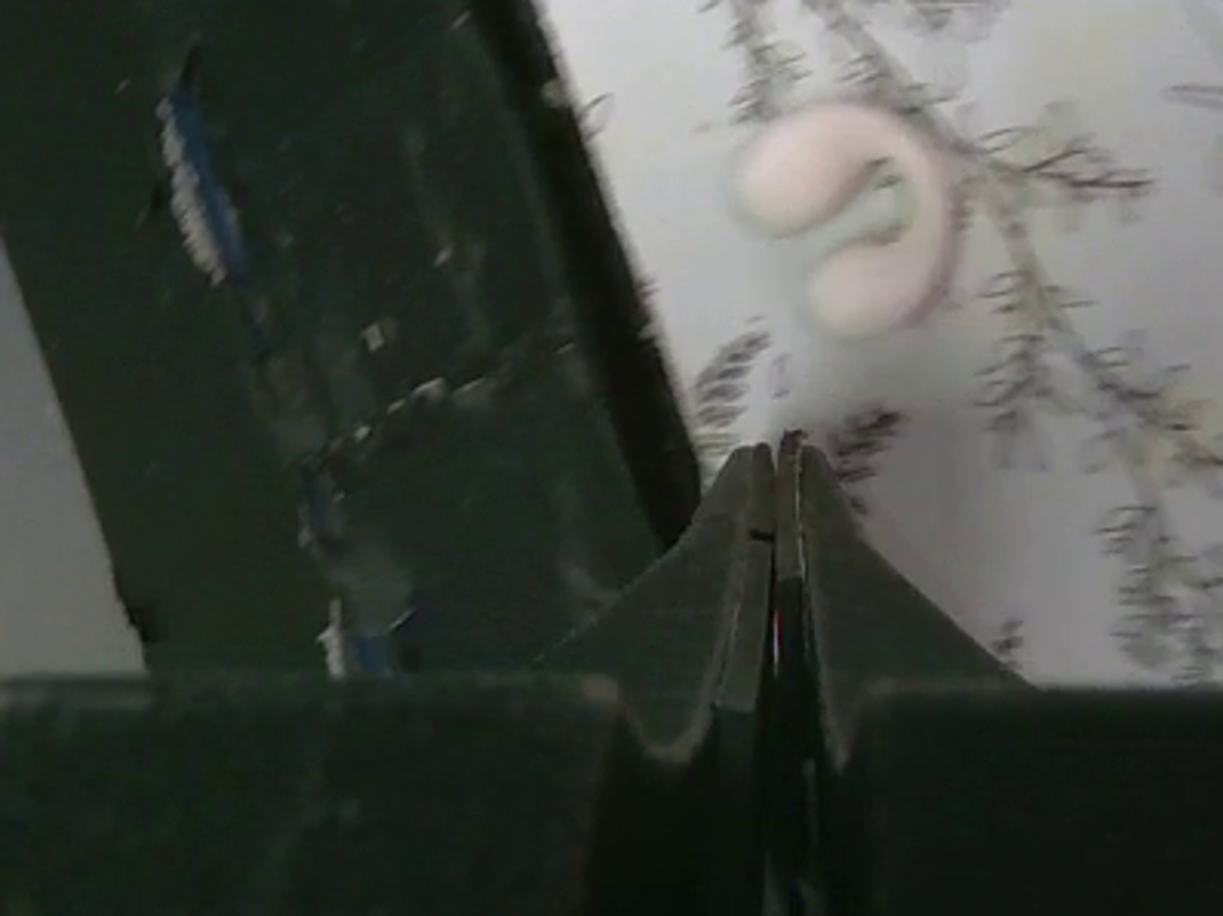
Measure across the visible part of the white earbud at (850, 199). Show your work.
Physical size ~ 2.9 cm
Opposite edges: (792, 116), (929, 309)
Size in pixels = sqrt((929 - 792)**2 + (309 - 116)**2) = 237 px
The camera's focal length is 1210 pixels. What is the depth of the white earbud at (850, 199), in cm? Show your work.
Depth = focal length * physical size / size in pixels = 1210 * 2.9 / 237 = 14.8 cm
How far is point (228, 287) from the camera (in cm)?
20.0
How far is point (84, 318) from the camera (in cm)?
21.8
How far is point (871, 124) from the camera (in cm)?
14.3
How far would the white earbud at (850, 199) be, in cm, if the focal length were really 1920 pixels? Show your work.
Depth = focal length * physical size / size in pixels = 1920 * 2.9 / 237 = 23.5 cm
